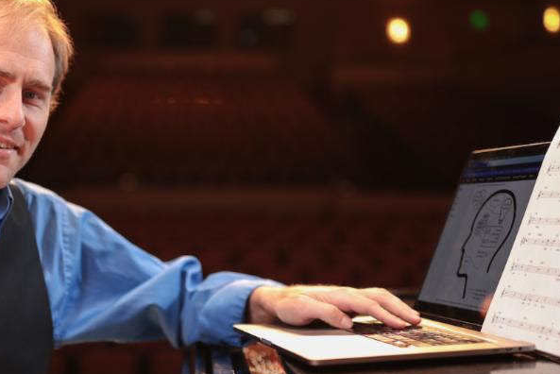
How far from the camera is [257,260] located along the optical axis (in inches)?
195

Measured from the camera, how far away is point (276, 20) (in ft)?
47.6

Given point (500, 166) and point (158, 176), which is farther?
point (158, 176)

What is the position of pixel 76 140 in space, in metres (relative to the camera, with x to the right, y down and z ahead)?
(-2.43, -0.57, 9.29)

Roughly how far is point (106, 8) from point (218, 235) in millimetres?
9470

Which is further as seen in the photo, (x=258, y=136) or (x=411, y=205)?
(x=258, y=136)

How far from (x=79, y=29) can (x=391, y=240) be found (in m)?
9.66

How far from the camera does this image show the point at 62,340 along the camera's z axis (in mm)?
1335

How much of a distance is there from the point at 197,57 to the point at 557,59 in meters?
6.07

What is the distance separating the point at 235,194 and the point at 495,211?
7.04m

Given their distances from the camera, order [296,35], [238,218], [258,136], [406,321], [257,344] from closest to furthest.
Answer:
[406,321] → [257,344] → [238,218] → [258,136] → [296,35]

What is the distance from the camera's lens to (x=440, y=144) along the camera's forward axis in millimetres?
10134

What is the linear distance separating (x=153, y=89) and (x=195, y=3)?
2.92 metres

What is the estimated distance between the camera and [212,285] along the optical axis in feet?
4.36

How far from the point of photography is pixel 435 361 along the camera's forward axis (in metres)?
0.93

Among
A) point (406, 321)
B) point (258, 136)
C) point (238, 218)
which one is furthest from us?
point (258, 136)

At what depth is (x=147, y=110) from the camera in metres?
11.1

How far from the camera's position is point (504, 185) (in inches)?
47.2

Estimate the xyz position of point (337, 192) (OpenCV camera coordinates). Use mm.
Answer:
(579, 57, 8249)

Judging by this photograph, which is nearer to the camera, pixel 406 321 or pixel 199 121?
pixel 406 321

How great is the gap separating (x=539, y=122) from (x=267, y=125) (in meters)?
3.52

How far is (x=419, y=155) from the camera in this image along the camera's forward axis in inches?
382

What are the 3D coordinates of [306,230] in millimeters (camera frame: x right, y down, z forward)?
(201, 347, 6261)
